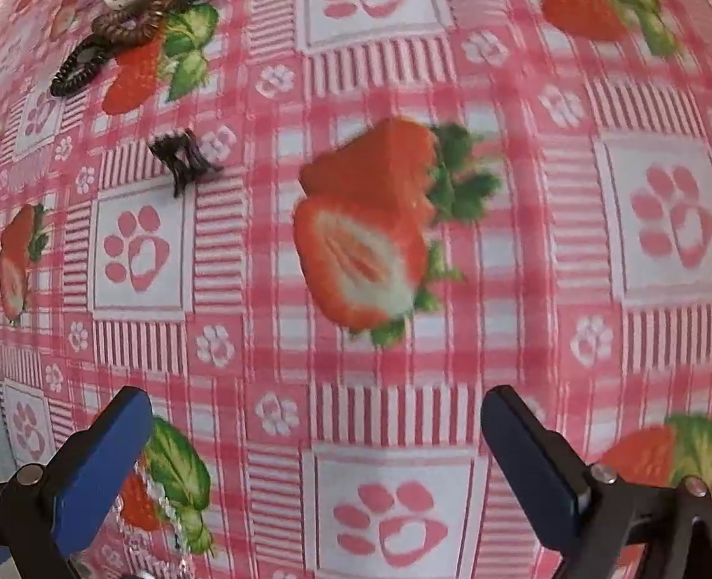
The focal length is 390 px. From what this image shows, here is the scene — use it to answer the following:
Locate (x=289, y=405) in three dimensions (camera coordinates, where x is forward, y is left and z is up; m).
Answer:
(0.154, 0.027, -0.048)

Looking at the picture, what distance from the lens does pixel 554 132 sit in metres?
0.136

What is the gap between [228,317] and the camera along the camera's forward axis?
16.2cm

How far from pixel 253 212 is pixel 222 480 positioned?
12.4cm

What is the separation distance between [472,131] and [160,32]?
0.642 ft

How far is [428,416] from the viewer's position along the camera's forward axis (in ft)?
0.467

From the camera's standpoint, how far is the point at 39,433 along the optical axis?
0.629 feet

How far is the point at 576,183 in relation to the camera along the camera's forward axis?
0.134 meters

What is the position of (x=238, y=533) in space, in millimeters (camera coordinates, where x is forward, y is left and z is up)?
(157, 54, -119)

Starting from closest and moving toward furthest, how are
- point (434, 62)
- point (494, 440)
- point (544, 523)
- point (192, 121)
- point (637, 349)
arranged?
point (544, 523), point (494, 440), point (637, 349), point (434, 62), point (192, 121)

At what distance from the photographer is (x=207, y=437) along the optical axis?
0.162m

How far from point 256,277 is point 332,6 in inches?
5.50

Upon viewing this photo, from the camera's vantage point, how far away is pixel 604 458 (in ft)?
0.414

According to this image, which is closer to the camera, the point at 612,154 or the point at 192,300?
the point at 612,154

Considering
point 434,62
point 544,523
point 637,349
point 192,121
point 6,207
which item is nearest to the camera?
point 544,523

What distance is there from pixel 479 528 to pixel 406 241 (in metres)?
0.122

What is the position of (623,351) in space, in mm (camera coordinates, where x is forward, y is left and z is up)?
(127, -107, -25)

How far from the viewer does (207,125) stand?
0.556 ft

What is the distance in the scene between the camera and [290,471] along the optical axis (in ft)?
0.503

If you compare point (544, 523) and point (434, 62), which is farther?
point (434, 62)

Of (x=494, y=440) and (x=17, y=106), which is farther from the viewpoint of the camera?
(x=17, y=106)

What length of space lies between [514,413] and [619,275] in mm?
83

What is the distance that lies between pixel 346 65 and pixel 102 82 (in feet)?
0.556
